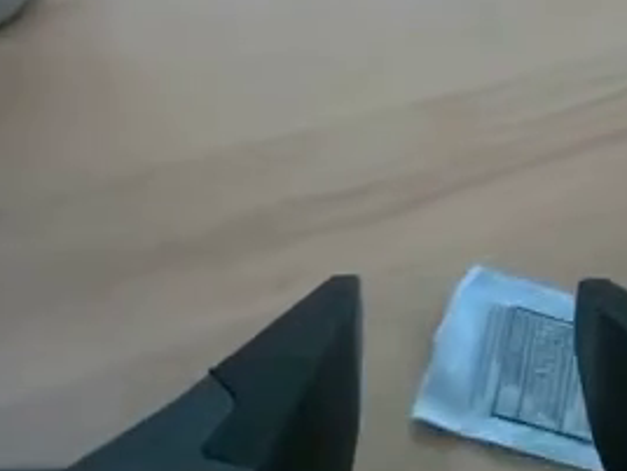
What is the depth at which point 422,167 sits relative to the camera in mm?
157

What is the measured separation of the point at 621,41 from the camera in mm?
169

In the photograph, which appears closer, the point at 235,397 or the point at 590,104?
the point at 235,397

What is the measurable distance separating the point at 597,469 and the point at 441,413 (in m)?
0.031

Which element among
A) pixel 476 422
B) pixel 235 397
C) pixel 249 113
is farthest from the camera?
pixel 249 113

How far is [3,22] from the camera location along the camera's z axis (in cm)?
16.5

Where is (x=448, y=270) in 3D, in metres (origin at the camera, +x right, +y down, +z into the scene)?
(0.027, 0.007, 0.150)

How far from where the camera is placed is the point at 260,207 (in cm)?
15.3

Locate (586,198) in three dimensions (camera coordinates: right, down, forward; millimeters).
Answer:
(58, -8, 155)

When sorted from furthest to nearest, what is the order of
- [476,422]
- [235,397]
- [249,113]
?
[249,113]
[476,422]
[235,397]

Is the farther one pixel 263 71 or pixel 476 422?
pixel 263 71

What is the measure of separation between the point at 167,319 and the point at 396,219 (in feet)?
0.157

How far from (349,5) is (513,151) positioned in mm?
50

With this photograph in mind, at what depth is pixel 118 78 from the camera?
0.162 m

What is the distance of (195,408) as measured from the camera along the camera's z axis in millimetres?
68

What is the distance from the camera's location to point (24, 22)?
0.166 meters

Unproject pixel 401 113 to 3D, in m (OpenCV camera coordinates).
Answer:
(0.019, -0.026, 0.161)

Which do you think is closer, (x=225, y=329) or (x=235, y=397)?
(x=235, y=397)

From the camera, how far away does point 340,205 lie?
0.505ft

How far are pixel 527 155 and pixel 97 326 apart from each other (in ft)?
0.302

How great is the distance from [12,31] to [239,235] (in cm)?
6.7

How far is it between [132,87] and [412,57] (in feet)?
0.198

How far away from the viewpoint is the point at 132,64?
0.536 ft
